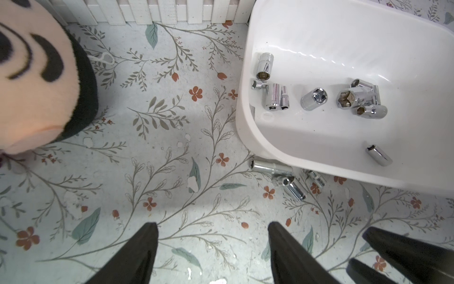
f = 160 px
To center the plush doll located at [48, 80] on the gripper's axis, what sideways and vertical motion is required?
10.9 cm to the left, 7.4 cm up.

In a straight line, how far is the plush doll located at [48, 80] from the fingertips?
14.0 cm.

